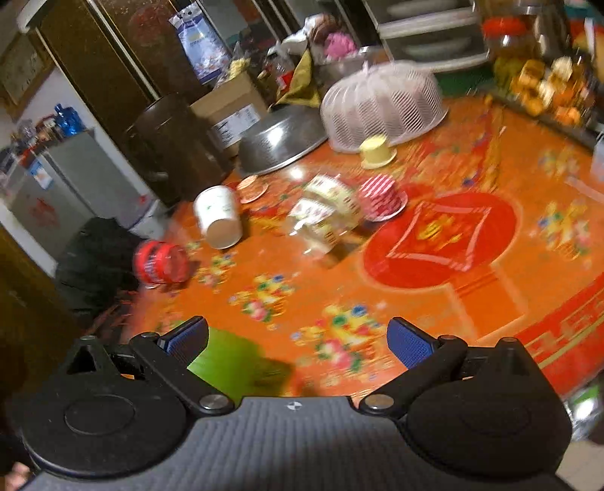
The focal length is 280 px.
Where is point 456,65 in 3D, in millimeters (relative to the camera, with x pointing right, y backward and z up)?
(298, -373, 343)

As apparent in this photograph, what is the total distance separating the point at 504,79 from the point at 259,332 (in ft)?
1.692

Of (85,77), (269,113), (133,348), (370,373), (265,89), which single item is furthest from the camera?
(85,77)

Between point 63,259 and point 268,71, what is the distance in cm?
110.5

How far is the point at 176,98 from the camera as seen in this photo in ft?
1.745

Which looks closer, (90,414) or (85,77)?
(90,414)

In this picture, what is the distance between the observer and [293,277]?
0.296 metres

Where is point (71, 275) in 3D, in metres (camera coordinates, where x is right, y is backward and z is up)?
(-0.962, -0.915, -0.106)

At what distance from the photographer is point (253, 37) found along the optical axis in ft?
2.959

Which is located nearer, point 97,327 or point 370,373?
point 370,373

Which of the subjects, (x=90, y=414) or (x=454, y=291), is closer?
(x=90, y=414)

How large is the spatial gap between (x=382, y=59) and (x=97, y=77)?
3.858 ft

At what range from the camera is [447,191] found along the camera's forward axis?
0.271 metres

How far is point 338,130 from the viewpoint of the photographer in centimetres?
41.5

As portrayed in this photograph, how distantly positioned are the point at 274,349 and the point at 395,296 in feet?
0.382

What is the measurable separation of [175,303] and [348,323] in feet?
0.863

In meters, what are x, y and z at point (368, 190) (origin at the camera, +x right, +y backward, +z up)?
(0.075, -0.280, 0.063)

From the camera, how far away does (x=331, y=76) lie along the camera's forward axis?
61.5cm

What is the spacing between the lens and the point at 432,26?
333 mm

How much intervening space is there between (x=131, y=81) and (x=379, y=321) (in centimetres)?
131.0

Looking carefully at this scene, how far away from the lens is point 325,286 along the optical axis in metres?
0.267

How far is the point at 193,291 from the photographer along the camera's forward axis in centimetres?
37.1

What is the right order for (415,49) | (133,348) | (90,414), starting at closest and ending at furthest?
(90,414)
(133,348)
(415,49)
